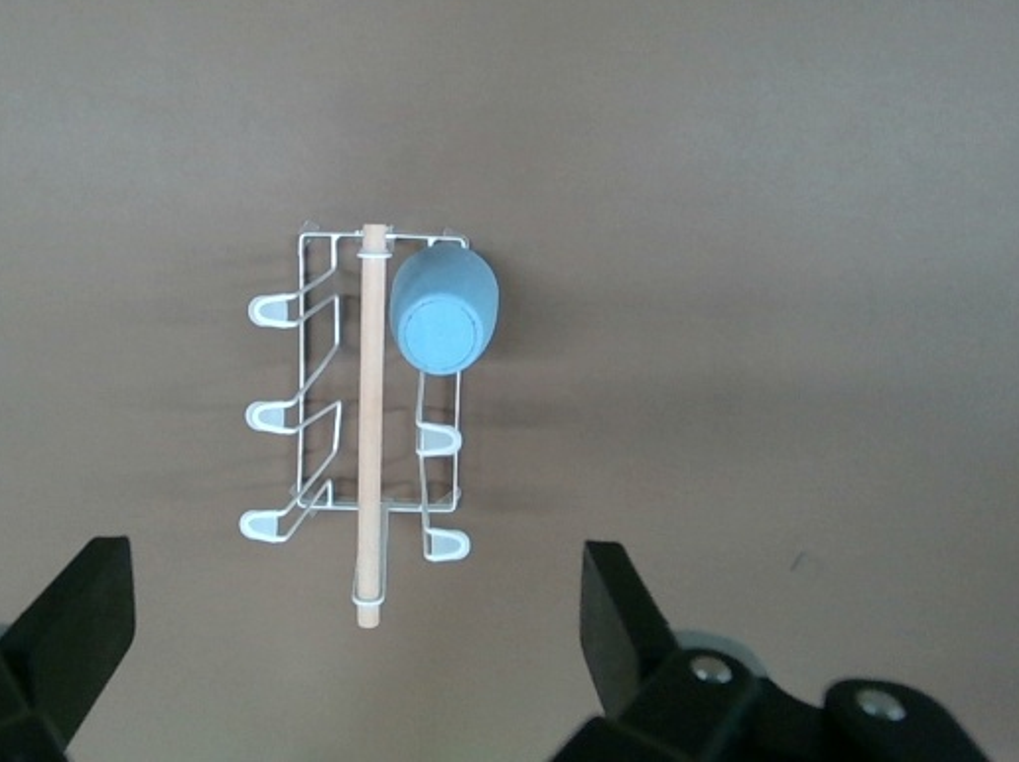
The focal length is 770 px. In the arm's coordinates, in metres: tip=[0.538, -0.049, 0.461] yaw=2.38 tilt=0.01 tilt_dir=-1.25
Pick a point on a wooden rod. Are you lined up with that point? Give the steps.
Wooden rod: at (373, 251)
Where the gripper would land: (398, 327)
Gap right in the image ≈ -0.010 m
Gap up in the image ≈ 0.067 m
Image right, in the arm's axes = (cos(yaw), sin(yaw)) = (cos(2.38), sin(2.38)) = (-0.724, 0.690)
Image up, in the arm's axes = (-sin(yaw), cos(yaw)) = (-0.690, -0.724)
Move = gap right * image right + gap up * image up = -0.010 * (-0.724, 0.690) + 0.067 * (-0.690, -0.724) = (-0.039, -0.055) m
Target = tip + move = (0.538, -0.049) + (-0.039, -0.055) = (0.499, -0.104) m
Length of the move = sqrt((-0.039)^2 + (-0.055)^2) = 0.067 m
Lined up (within 0.02 m)? 0.067 >= 0.02, so no
